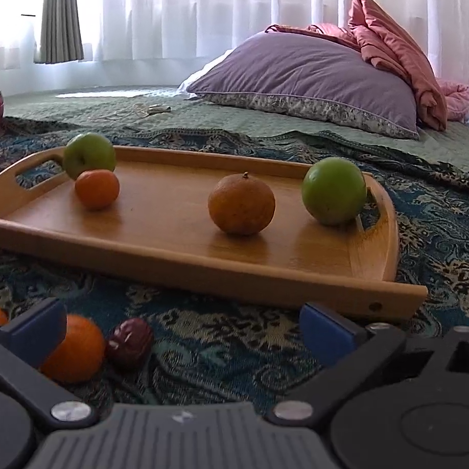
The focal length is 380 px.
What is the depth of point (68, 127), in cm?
74.6
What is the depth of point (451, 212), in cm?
34.8
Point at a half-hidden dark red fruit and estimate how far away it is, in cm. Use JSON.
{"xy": [130, 341], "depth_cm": 17.5}
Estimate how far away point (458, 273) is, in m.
0.23
